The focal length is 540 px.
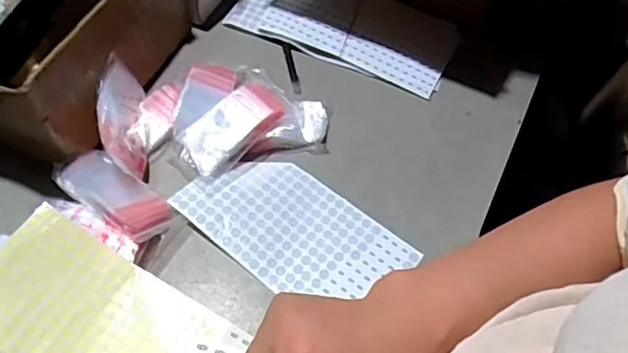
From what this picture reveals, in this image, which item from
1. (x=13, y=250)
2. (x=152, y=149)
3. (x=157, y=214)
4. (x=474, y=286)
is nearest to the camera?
(x=474, y=286)

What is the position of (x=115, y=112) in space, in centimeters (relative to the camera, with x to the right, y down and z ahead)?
(-19.7, -6.3, 53.3)

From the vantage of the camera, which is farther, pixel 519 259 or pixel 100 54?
pixel 100 54

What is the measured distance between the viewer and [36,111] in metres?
0.479

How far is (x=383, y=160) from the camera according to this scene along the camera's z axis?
1.969 feet

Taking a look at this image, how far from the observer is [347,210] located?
55.9 cm

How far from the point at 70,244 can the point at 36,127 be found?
0.391 ft

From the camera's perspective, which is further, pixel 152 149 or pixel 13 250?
pixel 152 149

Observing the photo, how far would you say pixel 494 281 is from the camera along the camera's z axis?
0.346 m

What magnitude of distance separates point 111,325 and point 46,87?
0.219 m

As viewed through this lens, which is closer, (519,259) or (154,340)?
(519,259)

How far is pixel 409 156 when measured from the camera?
1.985 ft

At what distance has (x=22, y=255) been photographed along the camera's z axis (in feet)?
1.522

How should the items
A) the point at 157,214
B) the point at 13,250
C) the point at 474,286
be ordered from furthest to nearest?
the point at 157,214 → the point at 13,250 → the point at 474,286

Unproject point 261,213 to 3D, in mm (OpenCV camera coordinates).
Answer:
(-54, 37, 545)

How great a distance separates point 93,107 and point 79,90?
2.3cm

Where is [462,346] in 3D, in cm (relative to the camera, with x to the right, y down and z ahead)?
(8.4, 9.5, 30.2)

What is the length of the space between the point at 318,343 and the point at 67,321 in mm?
294

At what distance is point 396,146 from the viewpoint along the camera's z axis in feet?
2.005

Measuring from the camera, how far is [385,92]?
0.653m

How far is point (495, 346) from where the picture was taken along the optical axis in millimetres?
297

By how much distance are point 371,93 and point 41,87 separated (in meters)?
0.359

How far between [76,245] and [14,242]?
4.9 centimetres
